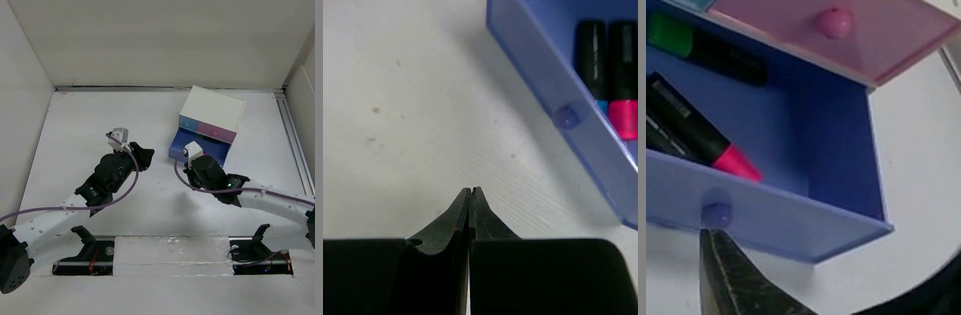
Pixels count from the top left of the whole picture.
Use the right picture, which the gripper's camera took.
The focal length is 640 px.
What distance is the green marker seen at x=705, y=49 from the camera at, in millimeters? Somewhere near 473 millimeters.
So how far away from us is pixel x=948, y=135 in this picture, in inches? The depth is 27.4 inches.
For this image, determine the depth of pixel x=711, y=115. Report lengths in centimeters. 46.9 centimeters, roughly.
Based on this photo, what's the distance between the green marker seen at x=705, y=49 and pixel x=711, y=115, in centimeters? Close to 5.1 centimeters.
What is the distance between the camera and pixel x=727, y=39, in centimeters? It's 49.0 centimeters away.
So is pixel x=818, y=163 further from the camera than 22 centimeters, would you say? yes
